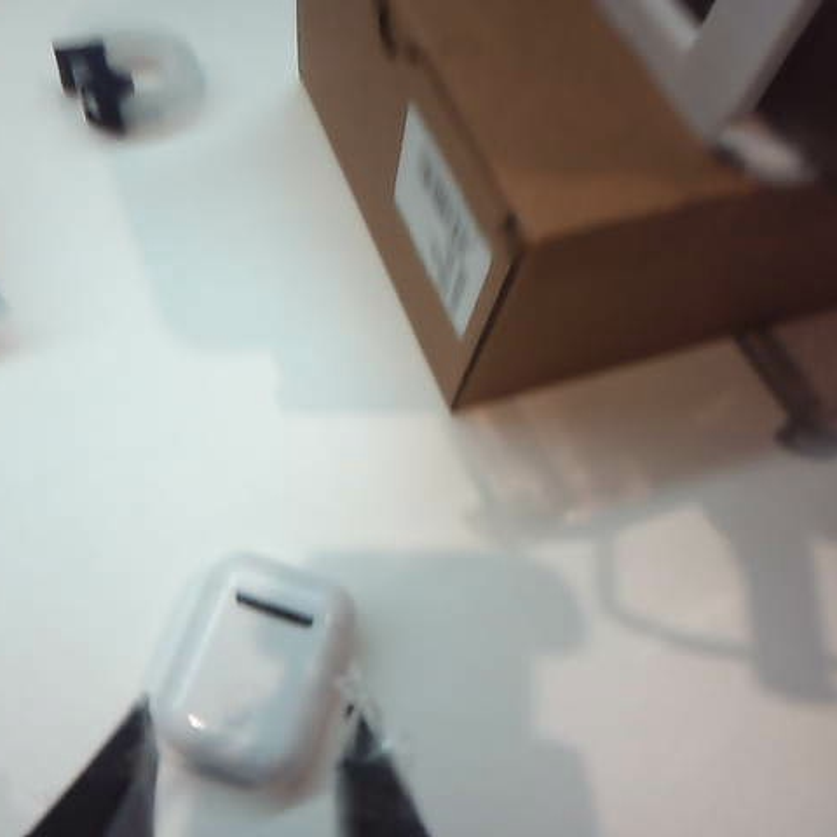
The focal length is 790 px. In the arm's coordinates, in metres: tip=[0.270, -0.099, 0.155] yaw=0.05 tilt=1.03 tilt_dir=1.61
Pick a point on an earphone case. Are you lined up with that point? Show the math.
Earphone case: pixel (251, 686)
Where the gripper would land, going straight down: (275, 817)
Error right in the image: about -0.008 m
Error up in the image: about 0.029 m
Image right, in the arm's axes = (cos(yaw), sin(yaw)) = (cos(0.05), sin(0.05)) = (0.999, 0.050)
Image up, in the arm's axes = (-sin(yaw), cos(yaw)) = (-0.050, 0.999)
Move = error right * image right + error up * image up = -0.008 * (0.999, 0.050) + 0.029 * (-0.050, 0.999) = (-0.009, 0.029) m
New position = tip + move = (0.270, -0.099) + (-0.009, 0.029) = (0.261, -0.070) m
Distance to move = sqrt((-0.009)^2 + 0.029^2) = 0.030 m
Lined up (within 0.02 m)? 0.030 >= 0.02, so no
